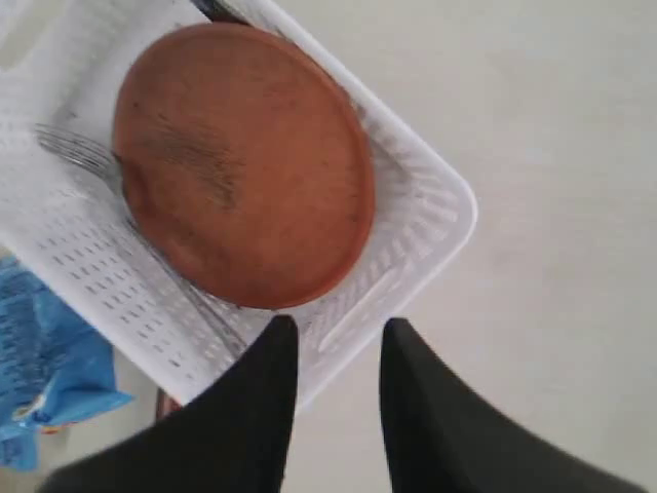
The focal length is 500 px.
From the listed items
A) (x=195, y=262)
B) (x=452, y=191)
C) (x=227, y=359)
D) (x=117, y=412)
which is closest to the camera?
(x=452, y=191)

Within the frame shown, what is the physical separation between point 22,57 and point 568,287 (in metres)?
0.307

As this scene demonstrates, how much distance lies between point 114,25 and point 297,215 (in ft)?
0.489

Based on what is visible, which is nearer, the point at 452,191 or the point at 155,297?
the point at 452,191

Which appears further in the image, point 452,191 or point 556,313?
point 556,313

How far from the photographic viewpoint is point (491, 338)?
291mm

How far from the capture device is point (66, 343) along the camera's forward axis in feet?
0.857

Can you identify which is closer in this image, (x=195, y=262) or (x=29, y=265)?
(x=29, y=265)

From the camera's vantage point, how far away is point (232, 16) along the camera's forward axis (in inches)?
9.11

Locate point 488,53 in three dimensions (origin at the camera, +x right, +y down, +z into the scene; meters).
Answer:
(0.086, -0.092, 0.273)

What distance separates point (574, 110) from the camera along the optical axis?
0.892 feet

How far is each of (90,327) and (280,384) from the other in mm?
217

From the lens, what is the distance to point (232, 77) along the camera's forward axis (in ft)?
0.782

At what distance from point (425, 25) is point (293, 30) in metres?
0.104

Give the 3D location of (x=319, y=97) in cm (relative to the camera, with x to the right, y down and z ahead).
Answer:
(-0.3, -5.7, 22.3)

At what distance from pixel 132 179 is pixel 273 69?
10.7cm

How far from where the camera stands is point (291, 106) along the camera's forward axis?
0.768 ft

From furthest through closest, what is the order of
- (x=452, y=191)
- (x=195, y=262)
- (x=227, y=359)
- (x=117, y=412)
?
(x=117, y=412) → (x=195, y=262) → (x=227, y=359) → (x=452, y=191)

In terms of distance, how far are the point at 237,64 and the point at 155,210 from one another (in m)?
0.100

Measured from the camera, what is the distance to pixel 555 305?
28.6 cm

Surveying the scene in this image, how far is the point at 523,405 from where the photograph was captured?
29.5 cm

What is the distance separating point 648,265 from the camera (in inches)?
10.94

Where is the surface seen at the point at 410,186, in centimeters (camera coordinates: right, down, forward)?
(4.6, -2.2, 28.2)
